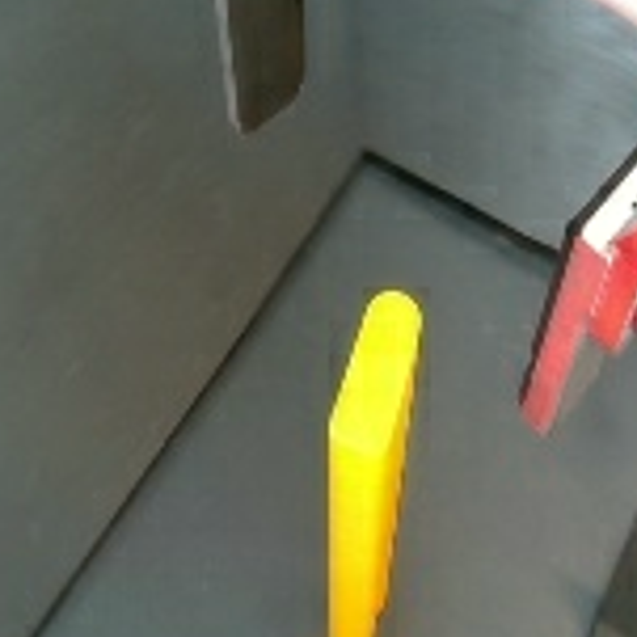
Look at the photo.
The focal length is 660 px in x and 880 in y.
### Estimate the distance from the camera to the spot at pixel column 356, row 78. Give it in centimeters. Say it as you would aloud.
Forty-three centimetres

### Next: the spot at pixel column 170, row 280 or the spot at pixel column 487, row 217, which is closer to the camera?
The spot at pixel column 170, row 280

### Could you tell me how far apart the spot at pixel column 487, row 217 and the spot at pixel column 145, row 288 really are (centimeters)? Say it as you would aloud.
Twenty-one centimetres

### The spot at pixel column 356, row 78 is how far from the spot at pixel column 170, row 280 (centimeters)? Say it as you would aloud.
Seventeen centimetres

